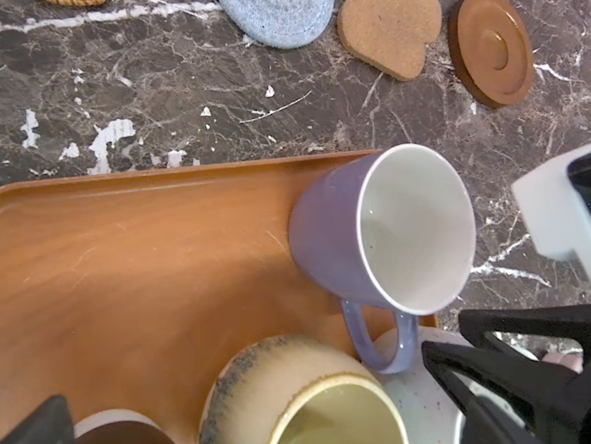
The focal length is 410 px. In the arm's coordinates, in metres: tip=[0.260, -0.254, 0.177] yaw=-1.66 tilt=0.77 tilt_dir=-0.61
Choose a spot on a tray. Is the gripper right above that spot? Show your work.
Tray: pixel (117, 280)
Going straight down, the gripper lands at: (134, 328)
Error right in the image: about -0.011 m
Error up in the image: about 0.025 m
Image right, in the arm's axes = (cos(yaw), sin(yaw)) = (cos(-1.66), sin(-1.66)) = (-0.089, -0.996)
Image up, in the arm's axes = (-sin(yaw), cos(yaw)) = (0.996, -0.089)
Move = error right * image right + error up * image up = -0.011 * (-0.089, -0.996) + 0.025 * (0.996, -0.089) = (0.026, 0.009) m
New position = tip + move = (0.260, -0.254) + (0.026, 0.009) = (0.286, -0.245) m
Length of the move = sqrt(0.026^2 + 0.009^2) = 0.028 m
Lined up (within 0.02 m)? 0.028 >= 0.02, so no
